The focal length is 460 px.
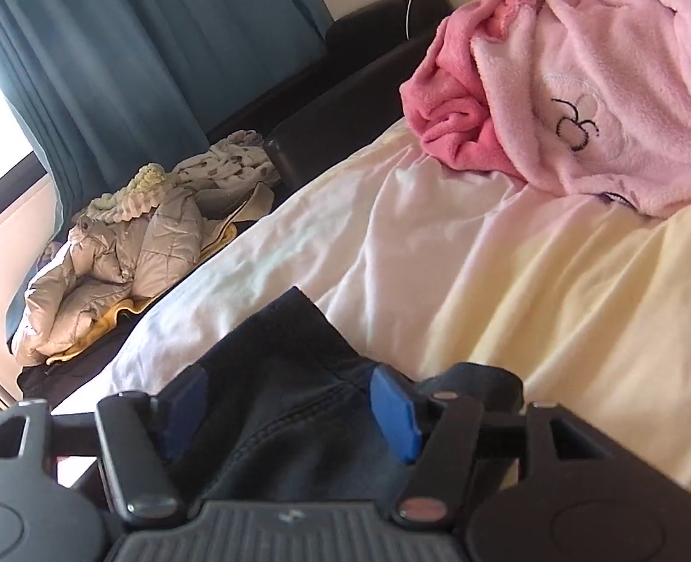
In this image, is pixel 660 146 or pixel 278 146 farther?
pixel 278 146

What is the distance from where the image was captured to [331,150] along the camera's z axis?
3.044 feet

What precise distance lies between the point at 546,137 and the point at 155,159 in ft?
4.243

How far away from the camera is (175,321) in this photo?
17.31 inches

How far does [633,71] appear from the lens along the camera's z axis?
0.931 feet

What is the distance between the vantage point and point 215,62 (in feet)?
4.597

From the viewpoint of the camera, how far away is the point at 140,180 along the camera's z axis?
1.000 metres

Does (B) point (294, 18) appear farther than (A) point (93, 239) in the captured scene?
Yes

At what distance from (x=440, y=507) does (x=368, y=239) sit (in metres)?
0.342

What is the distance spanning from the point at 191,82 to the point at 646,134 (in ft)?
4.677

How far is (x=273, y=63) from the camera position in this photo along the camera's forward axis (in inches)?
59.89

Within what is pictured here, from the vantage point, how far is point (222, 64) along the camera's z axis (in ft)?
4.651

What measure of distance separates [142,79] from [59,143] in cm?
34.1

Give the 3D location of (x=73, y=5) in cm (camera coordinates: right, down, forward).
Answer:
(-83.9, -88.3, 106.4)

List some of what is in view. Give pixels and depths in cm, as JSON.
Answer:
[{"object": "fleece", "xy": [635, 74], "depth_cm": 28.3}, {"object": "bed sheet", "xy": [574, 301], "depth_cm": 27.0}, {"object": "quilted jacket", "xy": [127, 258], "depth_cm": 98.0}, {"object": "curtain", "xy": [127, 7], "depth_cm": 115.2}]

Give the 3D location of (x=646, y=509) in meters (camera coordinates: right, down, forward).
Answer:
(0.047, 0.034, 0.052)

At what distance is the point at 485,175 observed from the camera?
0.418 meters

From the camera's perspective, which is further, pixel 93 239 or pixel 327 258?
pixel 93 239
